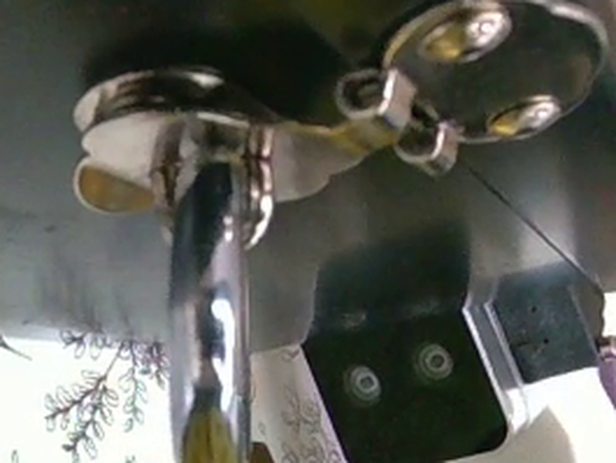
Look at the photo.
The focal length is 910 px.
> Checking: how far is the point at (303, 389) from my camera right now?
Approximately 23.4cm
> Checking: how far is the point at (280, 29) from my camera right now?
Approximately 6.4cm
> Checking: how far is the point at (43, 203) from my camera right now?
Approximately 9.2cm
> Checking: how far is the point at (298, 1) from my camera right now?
Approximately 6.1cm
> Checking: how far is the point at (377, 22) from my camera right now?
Approximately 6.5cm
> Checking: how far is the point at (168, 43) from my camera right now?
Approximately 6.4cm
